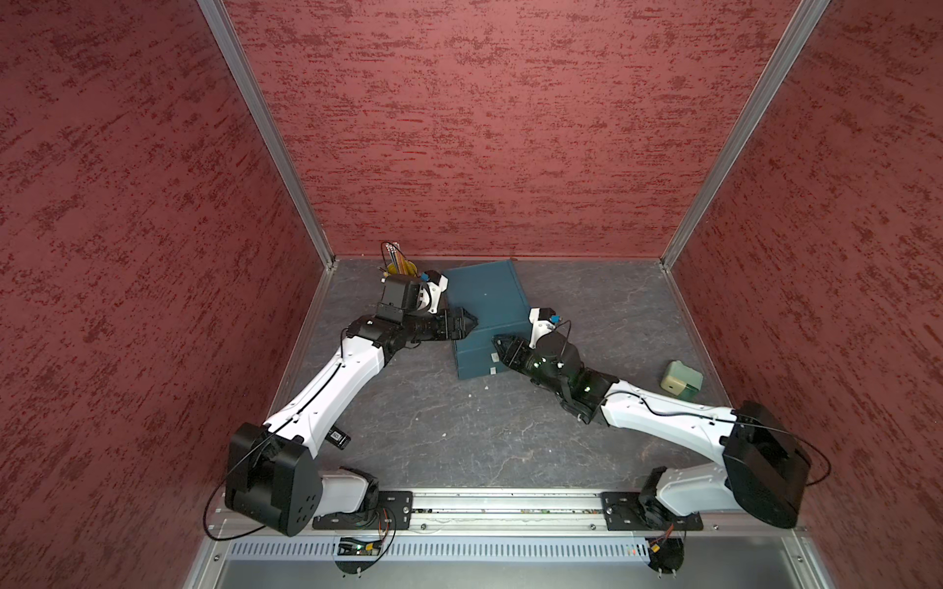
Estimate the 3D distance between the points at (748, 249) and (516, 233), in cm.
63.7
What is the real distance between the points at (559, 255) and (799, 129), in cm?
68.5
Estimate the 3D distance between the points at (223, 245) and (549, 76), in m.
0.81
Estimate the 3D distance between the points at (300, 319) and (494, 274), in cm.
64.9
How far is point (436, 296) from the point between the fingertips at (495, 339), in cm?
17.4
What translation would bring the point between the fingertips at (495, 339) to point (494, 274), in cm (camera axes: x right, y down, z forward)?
0.0, -15.4, 9.1
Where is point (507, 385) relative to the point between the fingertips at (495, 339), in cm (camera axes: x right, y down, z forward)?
3.6, 13.8, 13.1
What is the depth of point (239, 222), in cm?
81.9
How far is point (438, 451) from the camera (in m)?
0.84
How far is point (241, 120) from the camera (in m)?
0.83
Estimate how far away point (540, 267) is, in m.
1.22
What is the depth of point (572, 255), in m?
1.27
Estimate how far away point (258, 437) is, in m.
0.41
